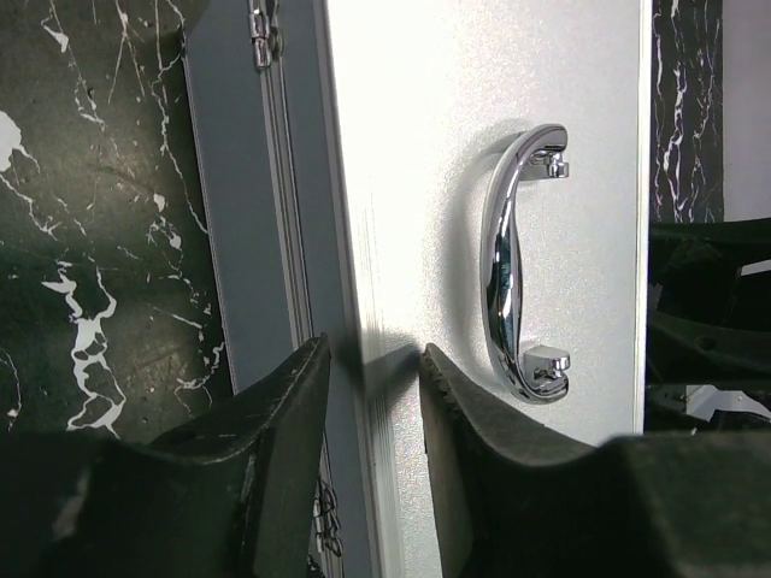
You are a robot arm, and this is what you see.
Q1. fingertips to the handle under 4 cm?
A. No
B. Yes
A1. A.

